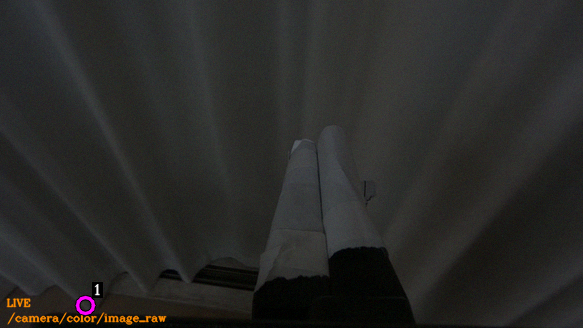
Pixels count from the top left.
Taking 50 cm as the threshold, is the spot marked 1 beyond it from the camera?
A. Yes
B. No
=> A.
